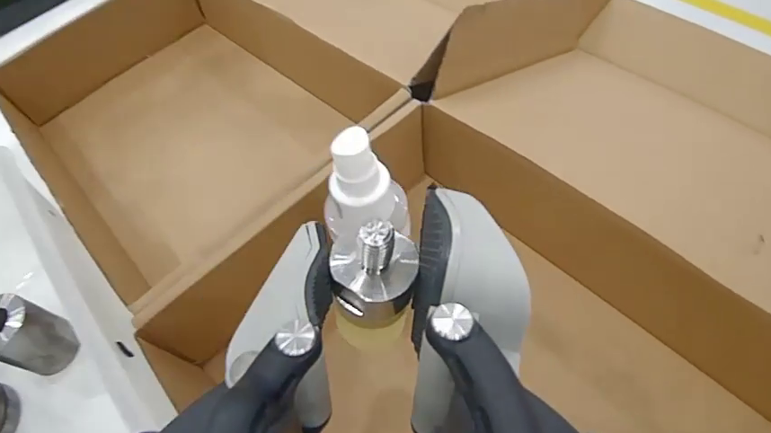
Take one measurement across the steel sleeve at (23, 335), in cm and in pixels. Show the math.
Physical span ~ 4.0 cm
Endpoints: (13, 366), (34, 303)
Span in the image = sqrt((34 - 13)**2 + (366 - 303)**2) = 66 px
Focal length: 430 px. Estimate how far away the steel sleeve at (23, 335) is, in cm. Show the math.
Depth = focal length * physical span / span in the image = 430 * 4.0 / 66 = 26.1 cm
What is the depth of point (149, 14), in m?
0.423
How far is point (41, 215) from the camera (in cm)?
22.5
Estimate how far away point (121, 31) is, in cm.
41.3
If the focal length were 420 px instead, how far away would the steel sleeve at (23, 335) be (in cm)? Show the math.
Depth = focal length * physical span / span in the image = 420 * 4.0 / 66 = 25.5 cm
